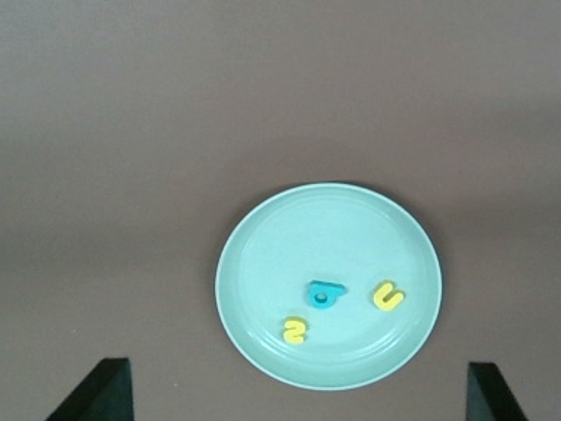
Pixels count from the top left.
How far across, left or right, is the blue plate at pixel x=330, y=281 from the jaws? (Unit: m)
right: 0.003
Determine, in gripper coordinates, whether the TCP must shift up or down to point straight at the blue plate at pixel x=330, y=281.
down
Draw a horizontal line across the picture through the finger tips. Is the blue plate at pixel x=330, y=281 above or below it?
above
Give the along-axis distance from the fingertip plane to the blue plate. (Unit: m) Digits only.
0.347
